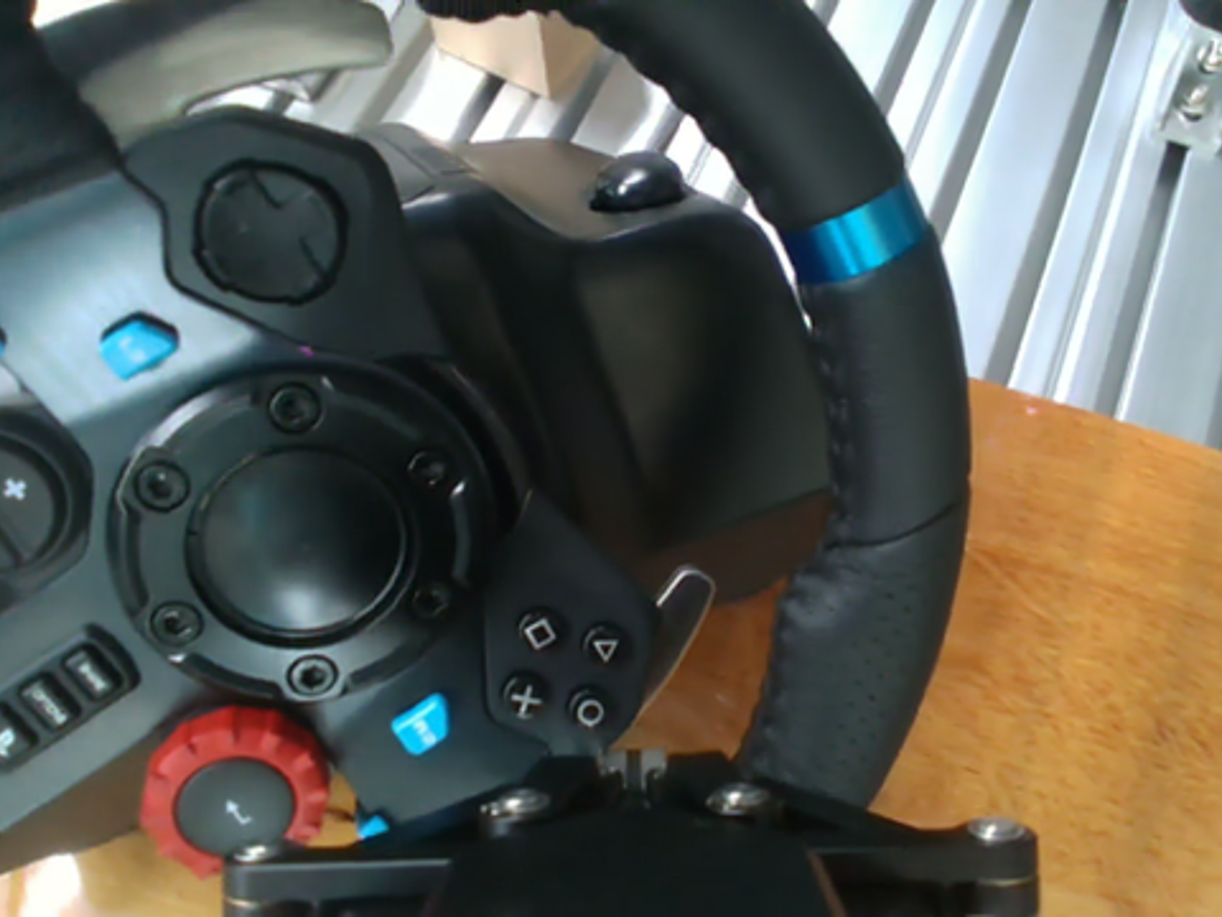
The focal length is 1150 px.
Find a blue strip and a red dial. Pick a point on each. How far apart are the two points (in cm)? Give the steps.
Blue strip: at (838, 250), depth ≈ 19.7 cm
Red dial: at (235, 798), depth ≈ 21.7 cm
Offset in the image plane ≈ 14.9 cm
Depth offset = 21.7 - 19.7 = 2.0 cm
Total distance = √(offset in the image plane² + depth offset²) = √(14.9² + 2.0²) = 15.0 cm
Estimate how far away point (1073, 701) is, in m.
0.375
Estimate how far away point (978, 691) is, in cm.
37.7
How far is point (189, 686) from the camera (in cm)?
22.2
